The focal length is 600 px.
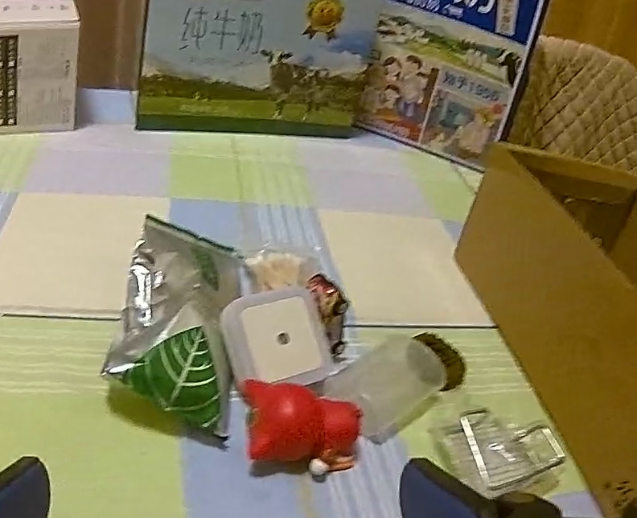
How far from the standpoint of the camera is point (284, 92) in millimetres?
707

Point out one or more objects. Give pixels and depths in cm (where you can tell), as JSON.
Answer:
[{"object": "red figurine", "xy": [298, 429], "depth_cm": 32.7}, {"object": "frosted plastic jar", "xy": [391, 384], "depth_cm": 42.2}, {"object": "small wire rack", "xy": [499, 453]}, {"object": "white square container", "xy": [280, 336], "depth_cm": 38.2}, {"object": "green leaf", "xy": [174, 332], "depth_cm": 36.1}]

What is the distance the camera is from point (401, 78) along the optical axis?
2.522 feet

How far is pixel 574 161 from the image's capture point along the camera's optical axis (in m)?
0.552

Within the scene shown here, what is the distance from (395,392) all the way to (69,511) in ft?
0.767

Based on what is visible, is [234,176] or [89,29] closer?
[234,176]

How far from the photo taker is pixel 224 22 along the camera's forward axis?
0.630m

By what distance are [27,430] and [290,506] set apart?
161 millimetres

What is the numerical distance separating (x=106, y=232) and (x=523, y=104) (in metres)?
0.639

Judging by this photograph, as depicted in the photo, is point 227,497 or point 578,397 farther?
point 578,397

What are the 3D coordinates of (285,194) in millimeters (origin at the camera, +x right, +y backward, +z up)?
(-33, -621, 67)

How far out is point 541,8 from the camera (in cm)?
66.9

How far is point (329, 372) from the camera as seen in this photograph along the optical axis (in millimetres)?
395

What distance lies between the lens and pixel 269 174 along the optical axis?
649 mm

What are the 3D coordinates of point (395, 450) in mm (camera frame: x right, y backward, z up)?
(52, -374, -122)

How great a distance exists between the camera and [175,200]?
562 mm

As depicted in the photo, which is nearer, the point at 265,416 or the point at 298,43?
the point at 265,416

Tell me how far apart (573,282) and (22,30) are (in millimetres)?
567
